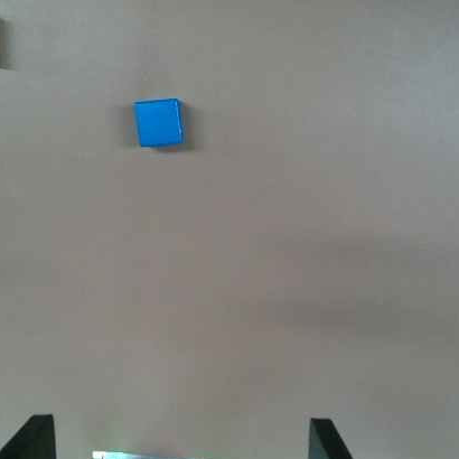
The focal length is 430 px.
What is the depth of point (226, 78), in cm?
52.3
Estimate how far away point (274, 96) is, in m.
0.531
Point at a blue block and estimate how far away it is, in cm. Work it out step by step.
Position in the image: (159, 120)
Edges: (156, 99), (162, 145)
Size in pixels = √((162 - 156)² + (145 - 99)²) = 46 px
Real size ≈ 5.0 cm
Distance from the camera = focal length × real size / size in pixels = 430 × 5.0 / 46 = 46.7 cm
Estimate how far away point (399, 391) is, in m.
0.684
